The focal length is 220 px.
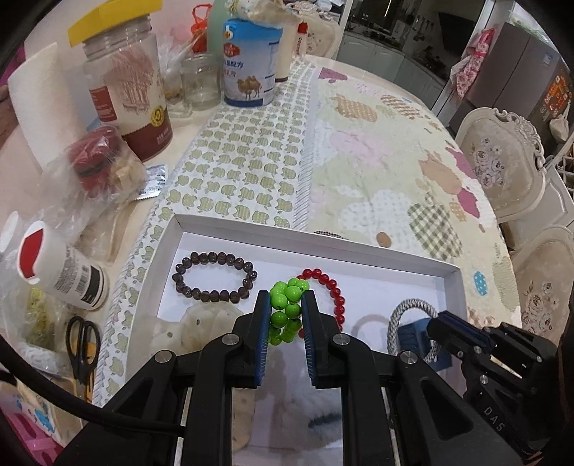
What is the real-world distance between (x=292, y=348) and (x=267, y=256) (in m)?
0.093

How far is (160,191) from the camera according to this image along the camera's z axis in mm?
243

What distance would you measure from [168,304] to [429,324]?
0.229 metres

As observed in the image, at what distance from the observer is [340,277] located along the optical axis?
220 millimetres

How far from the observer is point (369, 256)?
21.9 centimetres

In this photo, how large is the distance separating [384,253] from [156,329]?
220 millimetres

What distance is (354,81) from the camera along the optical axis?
510 mm

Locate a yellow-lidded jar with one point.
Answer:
(123, 93)

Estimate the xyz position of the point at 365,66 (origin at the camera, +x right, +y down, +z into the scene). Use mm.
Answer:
(1079, -2394, 2179)

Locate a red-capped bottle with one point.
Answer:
(60,269)

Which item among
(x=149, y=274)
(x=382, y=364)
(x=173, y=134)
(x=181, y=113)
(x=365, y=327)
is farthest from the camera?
(x=181, y=113)

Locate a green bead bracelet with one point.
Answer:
(287,308)

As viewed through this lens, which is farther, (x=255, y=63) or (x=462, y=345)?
(x=255, y=63)

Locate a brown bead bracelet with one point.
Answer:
[213, 275]

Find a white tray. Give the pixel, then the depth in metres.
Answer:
(323, 247), 0.215 metres

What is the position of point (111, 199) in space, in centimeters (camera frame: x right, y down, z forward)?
(-20.0, -4.7, 18.9)

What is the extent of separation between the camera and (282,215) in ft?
0.816

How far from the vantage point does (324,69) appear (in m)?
0.518

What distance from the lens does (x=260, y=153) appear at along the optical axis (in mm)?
292

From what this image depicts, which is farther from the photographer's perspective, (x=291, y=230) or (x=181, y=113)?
(x=181, y=113)

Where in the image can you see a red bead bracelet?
(331,290)

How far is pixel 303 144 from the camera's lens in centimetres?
31.3

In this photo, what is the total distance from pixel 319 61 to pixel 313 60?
22mm
